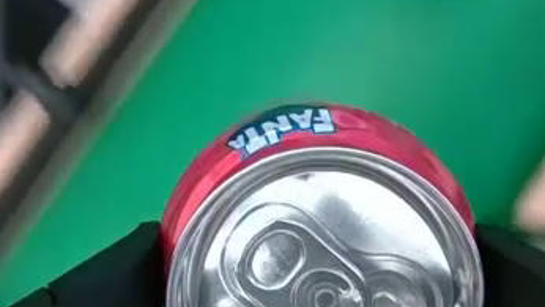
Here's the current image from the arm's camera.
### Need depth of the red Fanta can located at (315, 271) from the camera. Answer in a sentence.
The red Fanta can located at (315, 271) is at a depth of 8.7 centimeters.

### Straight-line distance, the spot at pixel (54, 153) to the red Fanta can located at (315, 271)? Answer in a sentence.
Between the spot at pixel (54, 153) and the red Fanta can located at (315, 271), the distance is 27.0 centimeters.

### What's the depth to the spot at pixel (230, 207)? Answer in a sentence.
Looking through the camera, the spot at pixel (230, 207) is about 8.7 centimeters away.

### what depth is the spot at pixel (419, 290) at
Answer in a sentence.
The spot at pixel (419, 290) appears at a camera distance of 8.7 centimeters.

